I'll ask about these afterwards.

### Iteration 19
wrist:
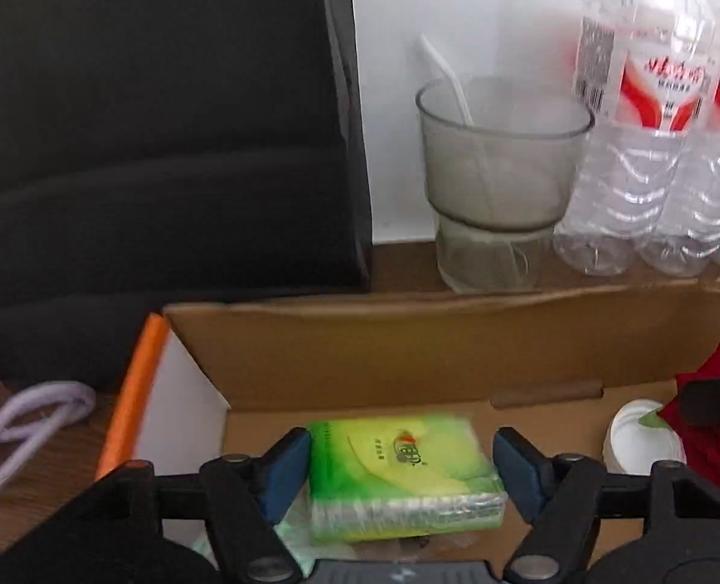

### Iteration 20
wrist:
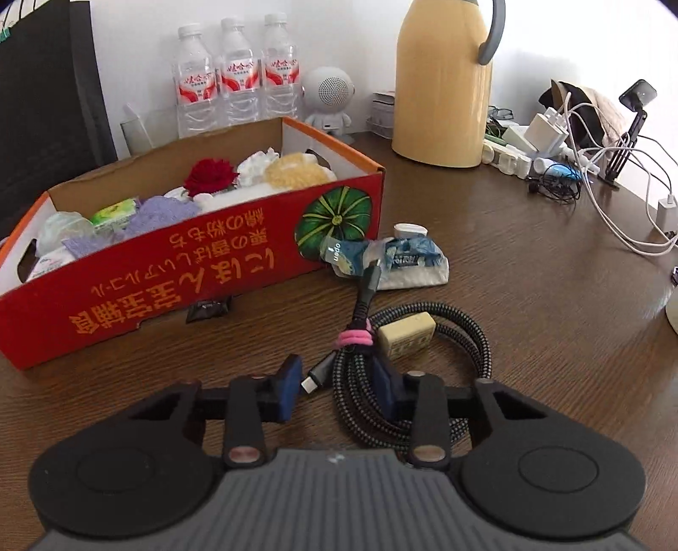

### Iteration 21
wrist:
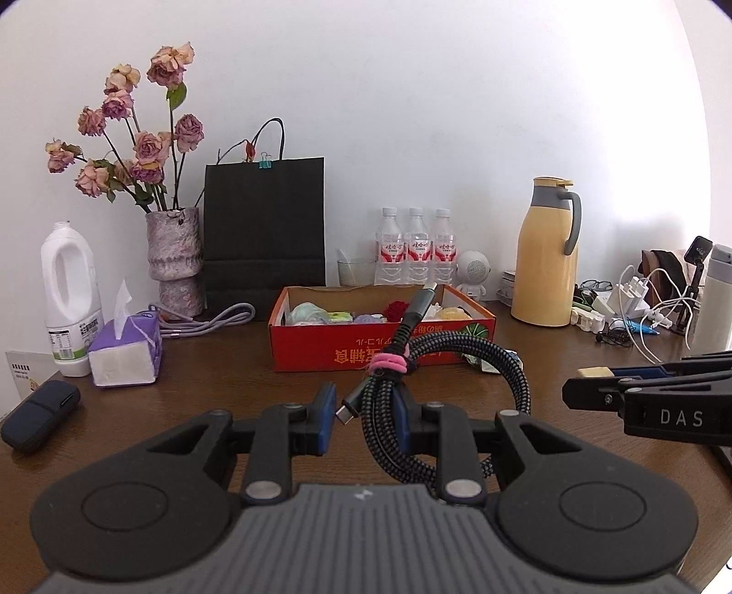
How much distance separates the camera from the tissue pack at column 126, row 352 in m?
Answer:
0.378 meters
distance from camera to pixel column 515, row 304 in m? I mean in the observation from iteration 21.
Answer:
0.701 meters
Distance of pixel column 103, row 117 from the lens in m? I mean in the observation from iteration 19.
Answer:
0.127 meters
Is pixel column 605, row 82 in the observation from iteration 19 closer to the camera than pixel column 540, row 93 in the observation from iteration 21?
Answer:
Yep
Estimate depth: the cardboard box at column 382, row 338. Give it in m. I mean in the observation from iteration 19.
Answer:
0.169 meters
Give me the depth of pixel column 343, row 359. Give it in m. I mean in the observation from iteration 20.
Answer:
0.157 meters
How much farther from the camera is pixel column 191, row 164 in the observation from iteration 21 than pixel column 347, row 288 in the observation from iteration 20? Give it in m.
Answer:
0.457 meters
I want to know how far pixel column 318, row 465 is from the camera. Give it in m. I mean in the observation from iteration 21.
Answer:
0.290 meters
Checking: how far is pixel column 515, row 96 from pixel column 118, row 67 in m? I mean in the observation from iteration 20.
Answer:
0.878 meters
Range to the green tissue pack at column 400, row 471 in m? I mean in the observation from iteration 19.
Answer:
0.151 meters
